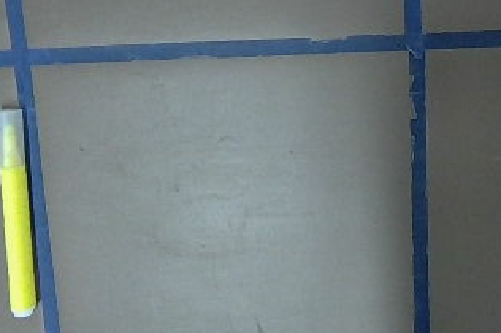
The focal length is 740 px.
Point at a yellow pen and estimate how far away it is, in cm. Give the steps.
Pixel: (16, 216)
Endpoints: (9, 109), (24, 316)
Span in pixels = √((24 − 9)² + (316 − 109)²) = 208 px
Real span ≈ 13.2 cm
Distance from the camera = focal length × real span / span in pixels = 740 × 13.2 / 208 = 47.0 cm
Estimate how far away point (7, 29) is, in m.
0.448
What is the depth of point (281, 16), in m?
0.444
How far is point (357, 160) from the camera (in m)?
0.460
